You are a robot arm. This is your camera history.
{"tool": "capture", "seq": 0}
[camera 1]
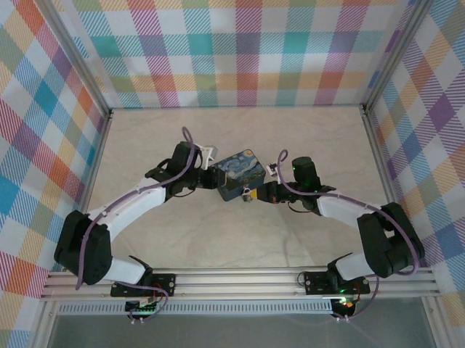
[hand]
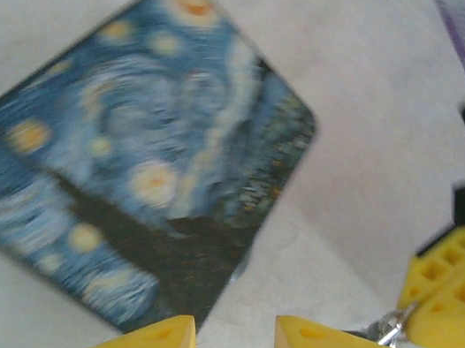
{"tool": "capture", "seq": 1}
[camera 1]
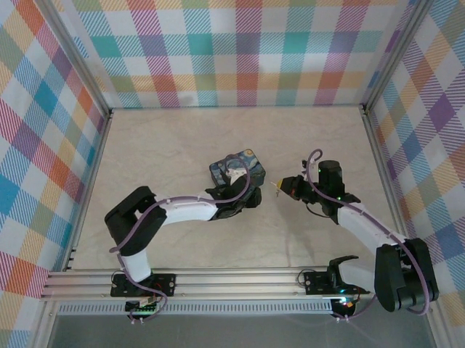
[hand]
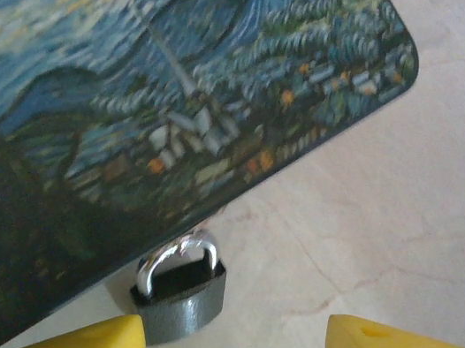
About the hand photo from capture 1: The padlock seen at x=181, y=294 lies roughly 2.4 cm from the fingertips.
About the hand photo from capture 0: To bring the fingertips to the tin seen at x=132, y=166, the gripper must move 4.7 cm left, 1.7 cm up and 8.3 cm forward.
